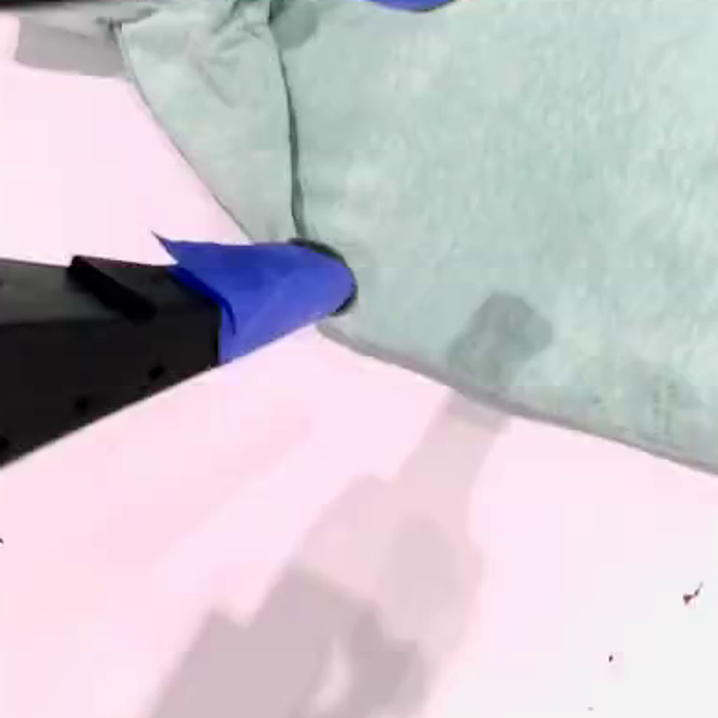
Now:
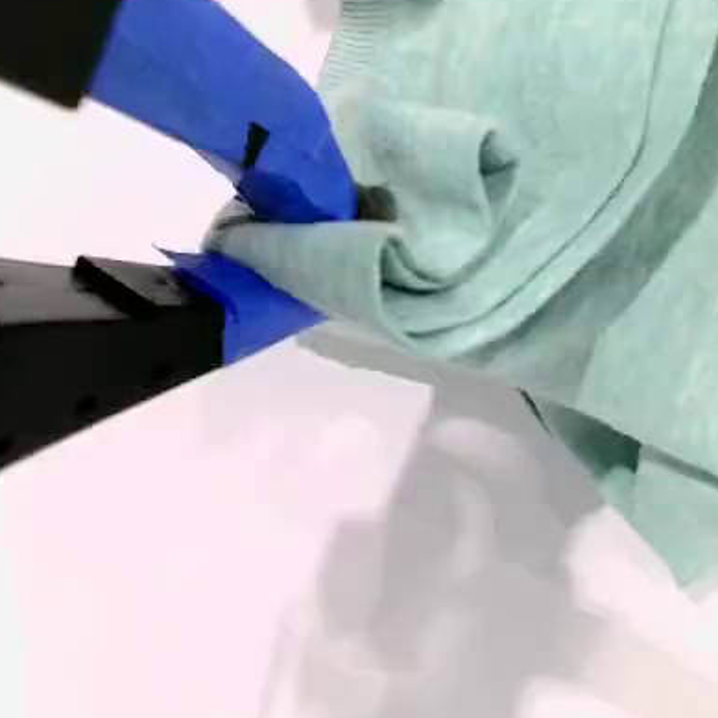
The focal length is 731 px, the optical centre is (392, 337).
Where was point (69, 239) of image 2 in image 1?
[29, 148]
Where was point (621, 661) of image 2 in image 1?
[284, 399]
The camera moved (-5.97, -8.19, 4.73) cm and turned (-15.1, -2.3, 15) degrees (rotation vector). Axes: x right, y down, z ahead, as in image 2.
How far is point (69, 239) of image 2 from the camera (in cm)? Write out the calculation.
In image 1: (29, 148)
Lens distortion: small
Without the rotation = (29, 148) rotated by (15.1, 2.3, -15) degrees = (-31, 41)
Shift in y = 41 - 239 = -198 px
Pixels from centre = 41 - 337 = -296 px
Depth = (focal length × move down - pixels from centre × move ahead) / shift = (731 × (-8.19) - (-296) × 4.73) / (-198) = (-5986.89 - (-1400.08)) / (-198) = -4586.81 / (-198) = 23.2 cm
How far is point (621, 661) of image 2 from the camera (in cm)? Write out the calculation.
In image 1: (284, 399)
Lens distortion: small
Without the rotation = (284, 399) rotated by (15.1, 2.3, -15) degrees = (307, 230)
Shift in y = 230 - 661 = -431 px
Pixels from centre = 230 - 337 = -107 px
Depth = (focal length × move down - pixels from centre × move ahead) / shift = (731 × (-8.19) - (-107) × 4.73) / (-431) = (-5986.89 - (-506.11)) / (-431) = -5480.78 / (-431) = 12.7 cm
